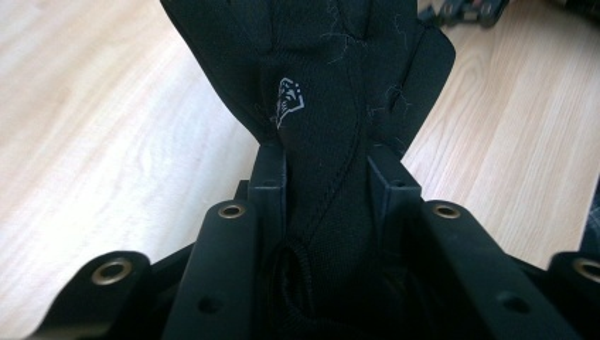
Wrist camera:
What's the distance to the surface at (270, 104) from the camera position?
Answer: Roughly 11.2 cm from the viewpoint.
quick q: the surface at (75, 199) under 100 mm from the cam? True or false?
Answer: false
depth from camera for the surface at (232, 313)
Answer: 4.9 cm from the camera.
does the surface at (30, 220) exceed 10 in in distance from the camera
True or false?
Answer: false
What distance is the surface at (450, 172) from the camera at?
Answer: I'd say 21.9 cm.
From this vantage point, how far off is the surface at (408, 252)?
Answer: 8.5 cm or so.
